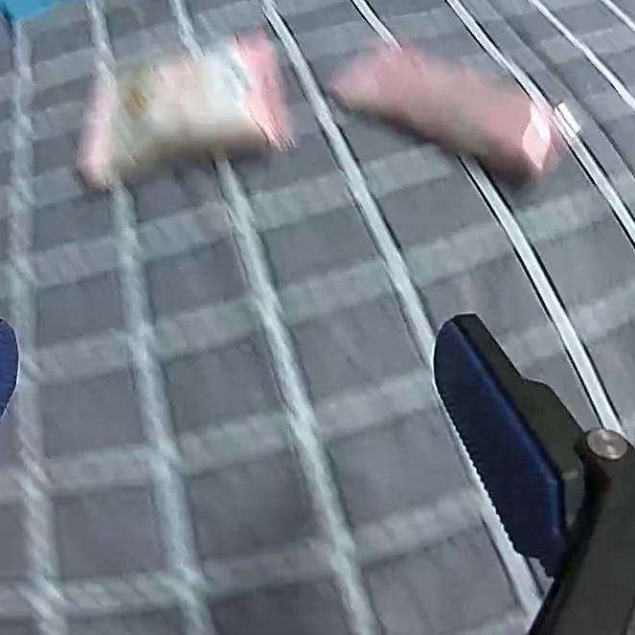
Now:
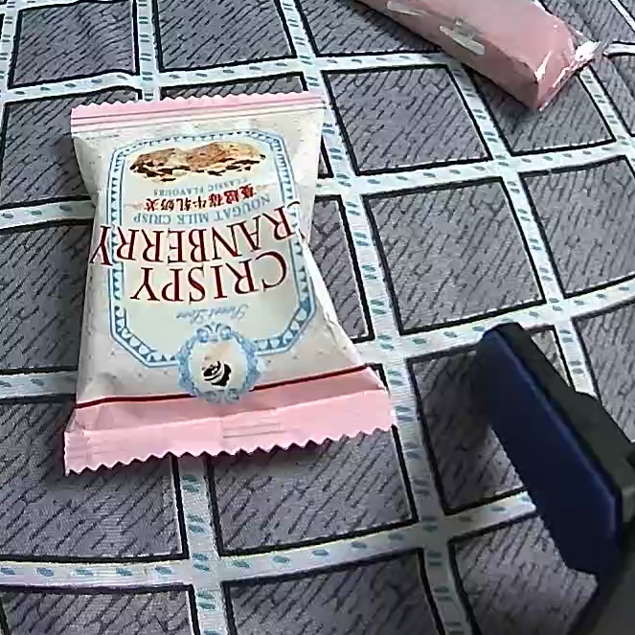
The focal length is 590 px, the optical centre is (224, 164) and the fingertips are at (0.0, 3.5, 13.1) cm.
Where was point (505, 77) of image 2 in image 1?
[505, 163]
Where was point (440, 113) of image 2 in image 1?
[462, 204]
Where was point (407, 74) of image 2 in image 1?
[433, 176]
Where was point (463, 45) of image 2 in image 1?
[468, 138]
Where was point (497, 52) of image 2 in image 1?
[495, 146]
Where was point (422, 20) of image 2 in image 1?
[435, 124]
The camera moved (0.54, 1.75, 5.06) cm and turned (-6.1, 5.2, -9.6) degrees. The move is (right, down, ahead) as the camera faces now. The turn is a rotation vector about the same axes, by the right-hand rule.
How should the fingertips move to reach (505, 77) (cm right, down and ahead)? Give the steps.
In image 1: (505, 163)
Lens distortion: too large to triangulate
Estimated depth ≈ 14.5 cm
Right of the camera ≈ 7.6 cm
Down from the camera ≈ -2.4 cm
From the fingertips = (right, down, depth) − fingertips = (7.6, -2.4, 14.5) − (0.0, 3.5, 13.1) = (7.6, -5.9, 1.4) cm
Would closing now pinch that exact spot? no
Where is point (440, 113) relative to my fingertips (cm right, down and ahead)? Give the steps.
In image 1: (462, 204)
Lens distortion: too large to triangulate
Estimated depth ≈ 14.5 cm
Right of the camera ≈ 5.6 cm
Down from the camera ≈ -1.3 cm
From the fingertips = (right, down, depth) − fingertips = (5.6, -1.3, 14.5) − (0.0, 3.5, 13.1) = (5.6, -4.8, 1.4) cm
Would closing now pinch that exact spot? no
